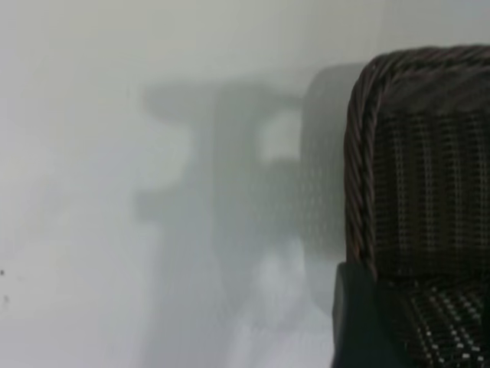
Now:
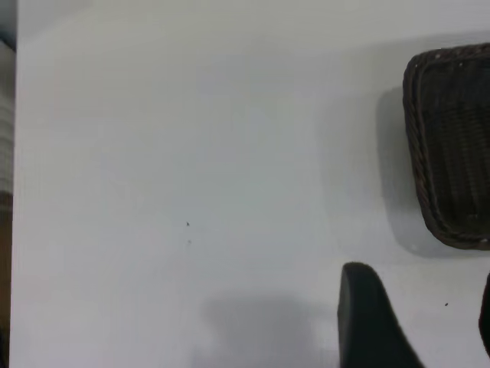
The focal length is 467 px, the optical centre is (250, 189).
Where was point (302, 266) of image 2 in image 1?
[178, 334]
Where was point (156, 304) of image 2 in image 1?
out of view
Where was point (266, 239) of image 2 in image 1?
[126, 296]
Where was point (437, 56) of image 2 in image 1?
[415, 60]
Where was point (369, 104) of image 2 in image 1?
[296, 90]
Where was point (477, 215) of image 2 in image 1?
[425, 277]
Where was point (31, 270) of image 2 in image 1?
out of view
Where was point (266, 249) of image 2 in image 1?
[126, 310]
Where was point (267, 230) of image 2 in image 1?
[128, 282]
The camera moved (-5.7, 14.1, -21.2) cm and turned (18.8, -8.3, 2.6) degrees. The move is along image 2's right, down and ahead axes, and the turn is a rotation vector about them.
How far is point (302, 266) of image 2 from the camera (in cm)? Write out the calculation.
Match in image 1: (178, 334)
Lens distortion: small
With the camera's turn undone = (178, 334) rotated by (-18.8, 8.3, -2.6) degrees = (252, 528)
Parallax in y = 528 - 266 = 262 px
Pixels from centre = 528 - 189 = 339 px
Depth = (focal length · move down - pixels from centre · move ahead) / parallax = (467 · 14.1 - 339 · (-21.2)) / 262 = (6584.7 - (-7186.8)) / 262 = 13771.5 / 262 = 52.6 cm
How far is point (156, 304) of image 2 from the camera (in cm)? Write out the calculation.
Match in image 1: out of view, so can't triangulate
Estimated depth ≈ 52.9 cm
